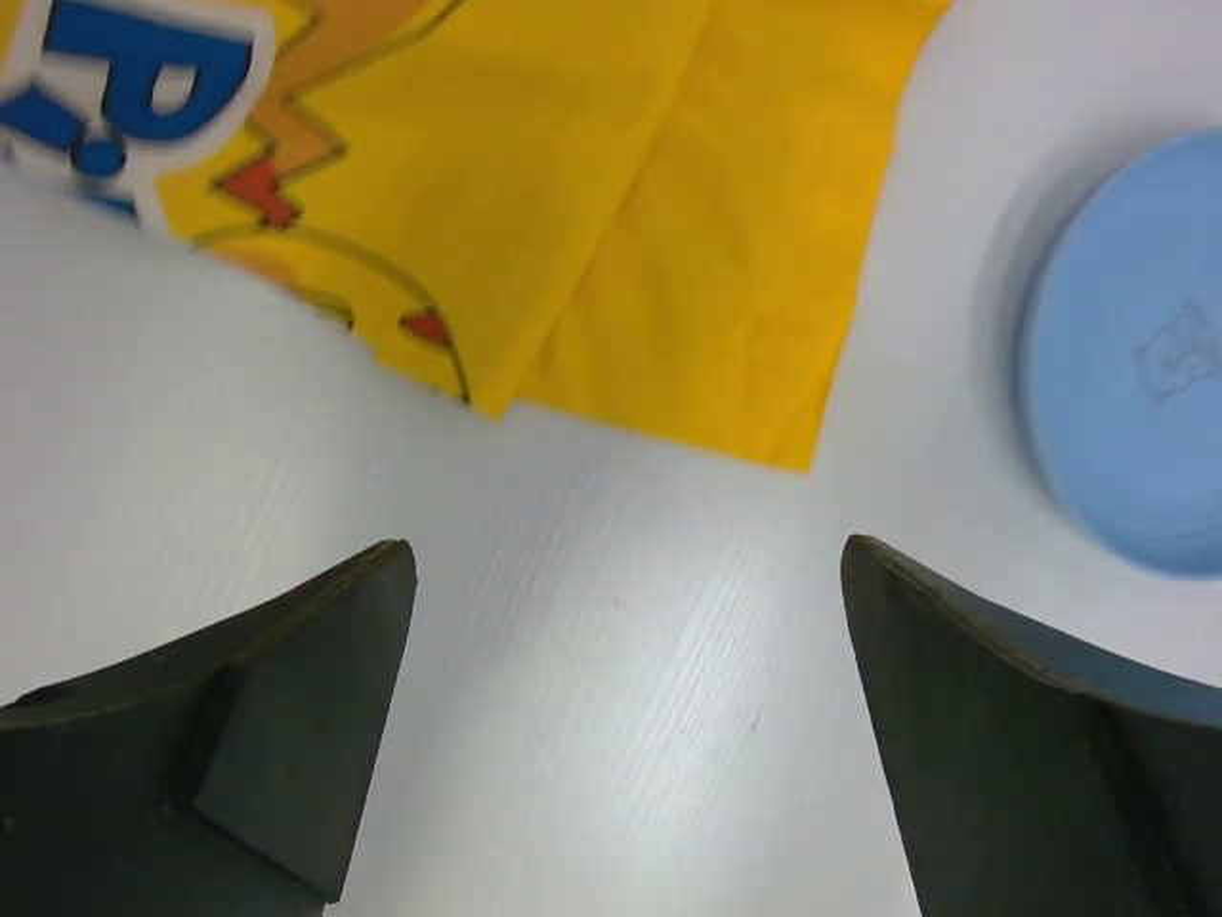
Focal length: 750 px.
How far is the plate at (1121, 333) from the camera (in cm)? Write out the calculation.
Real size ≈ 17.4 cm
Opposite edges: (1120, 172), (1120, 553)
Apparent size = 553 - 172 = 381 px
Depth = focal length · real size / apparent size = 750 · 17.4 / 381 = 34.3 cm
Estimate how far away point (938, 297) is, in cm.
32.1
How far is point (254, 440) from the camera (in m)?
0.276
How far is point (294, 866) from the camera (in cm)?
9.7
